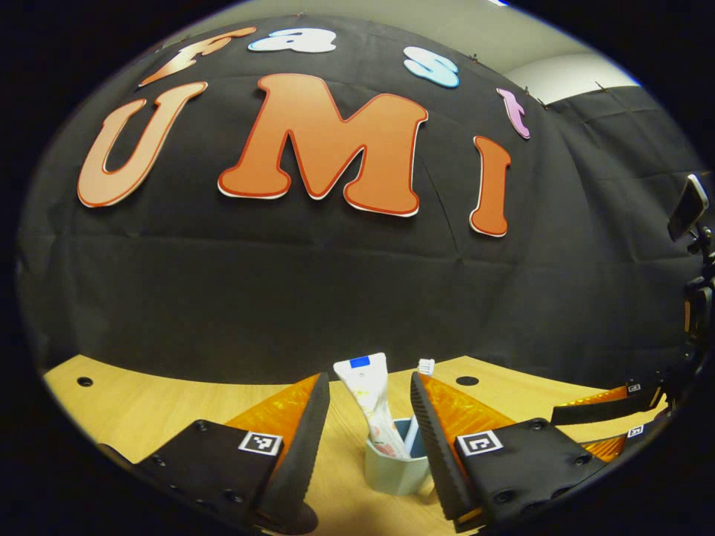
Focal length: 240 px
[request] Camera distance of point x=243, y=387? No need to be exact. Say it as you would aloud.
[reply] thirty-nine centimetres
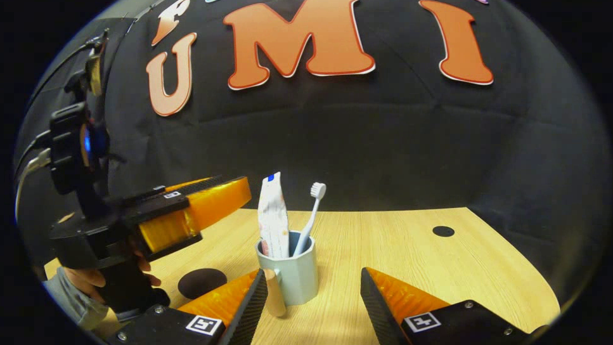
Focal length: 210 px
[request] Camera distance of point x=267, y=265? No need to be exact. Say it as you would aloud.
[reply] twenty-two centimetres
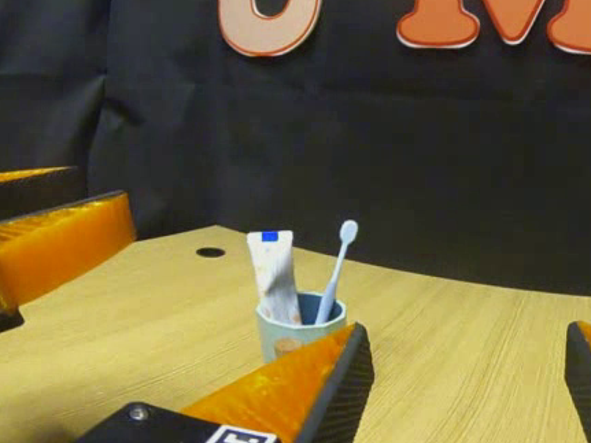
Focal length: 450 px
[request] Camera distance of point x=370, y=239? No need to be exact. Say it as you would aloud.
[reply] sixty-eight centimetres
